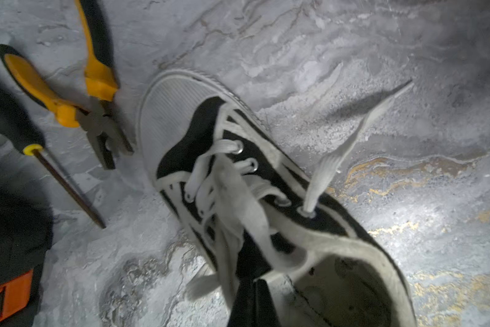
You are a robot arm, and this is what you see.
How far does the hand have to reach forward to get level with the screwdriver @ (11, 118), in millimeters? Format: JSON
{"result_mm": 129}
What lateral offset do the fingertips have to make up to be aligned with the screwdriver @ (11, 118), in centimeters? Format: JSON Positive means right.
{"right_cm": -22.6}
